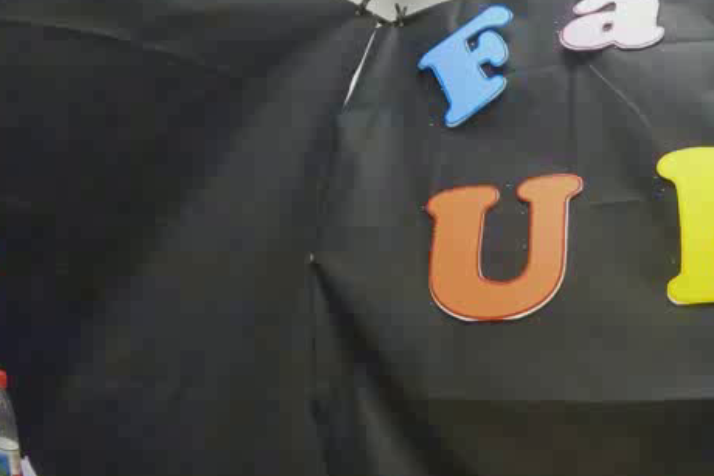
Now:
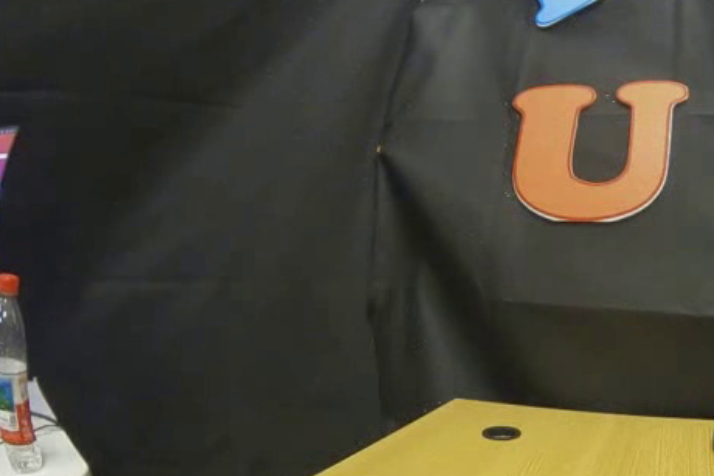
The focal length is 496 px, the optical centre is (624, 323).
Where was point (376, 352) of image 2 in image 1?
[324, 445]
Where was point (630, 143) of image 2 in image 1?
[531, 240]
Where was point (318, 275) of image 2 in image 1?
[265, 375]
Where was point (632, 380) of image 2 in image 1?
[551, 464]
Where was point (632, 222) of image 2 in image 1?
[537, 317]
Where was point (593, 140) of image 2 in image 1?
[498, 239]
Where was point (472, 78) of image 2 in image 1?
[391, 182]
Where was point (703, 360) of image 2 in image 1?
[613, 441]
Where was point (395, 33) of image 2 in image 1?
[321, 138]
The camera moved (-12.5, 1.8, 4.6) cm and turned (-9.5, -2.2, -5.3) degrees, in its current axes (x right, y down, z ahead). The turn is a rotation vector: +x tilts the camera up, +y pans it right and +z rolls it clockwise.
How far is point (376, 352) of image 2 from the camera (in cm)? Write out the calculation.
Same point in image 1: (324, 445)
Lens distortion: too large to triangulate
Depth ≈ 88.9 cm
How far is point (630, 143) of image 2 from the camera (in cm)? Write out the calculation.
Same point in image 1: (531, 240)
Lens distortion: too large to triangulate
Depth ≈ 81.3 cm
